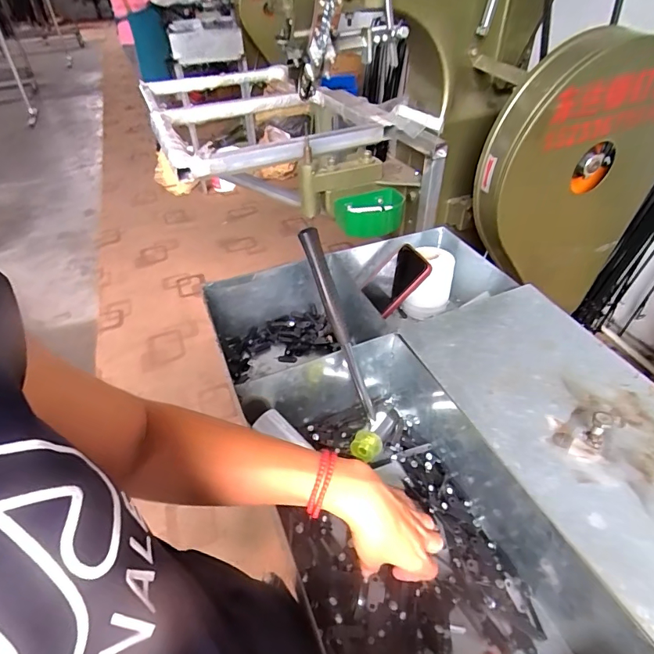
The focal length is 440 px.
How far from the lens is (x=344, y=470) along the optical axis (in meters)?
0.355

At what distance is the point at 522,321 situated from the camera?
527 mm

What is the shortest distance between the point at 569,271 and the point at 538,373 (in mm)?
649

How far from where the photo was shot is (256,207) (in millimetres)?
2680

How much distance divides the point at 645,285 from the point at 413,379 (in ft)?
4.891

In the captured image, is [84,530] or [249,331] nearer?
[84,530]

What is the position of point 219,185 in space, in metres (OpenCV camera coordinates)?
(-0.652, -0.856, 2.672)

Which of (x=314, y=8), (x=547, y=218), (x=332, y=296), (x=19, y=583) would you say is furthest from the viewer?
(x=547, y=218)

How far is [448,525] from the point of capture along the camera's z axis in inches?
18.33

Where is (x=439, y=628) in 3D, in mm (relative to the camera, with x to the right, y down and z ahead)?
(99, 265, 387)

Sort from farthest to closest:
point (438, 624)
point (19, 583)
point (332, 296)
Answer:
point (332, 296)
point (438, 624)
point (19, 583)

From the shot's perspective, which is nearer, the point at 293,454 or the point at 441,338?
the point at 293,454

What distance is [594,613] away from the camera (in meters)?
0.398

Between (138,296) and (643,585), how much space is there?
210.6 cm

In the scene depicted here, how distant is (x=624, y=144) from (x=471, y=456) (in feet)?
2.171

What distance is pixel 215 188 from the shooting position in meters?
2.751

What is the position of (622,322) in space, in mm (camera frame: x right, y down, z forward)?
(1132, -16, 1689)

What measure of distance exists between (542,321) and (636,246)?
130.0 cm

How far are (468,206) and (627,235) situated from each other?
0.924 m

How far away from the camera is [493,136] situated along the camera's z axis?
0.783 m

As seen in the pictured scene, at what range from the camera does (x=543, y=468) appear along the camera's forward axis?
394 mm

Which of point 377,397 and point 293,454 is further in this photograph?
point 377,397

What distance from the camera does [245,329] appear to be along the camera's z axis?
2.305 ft
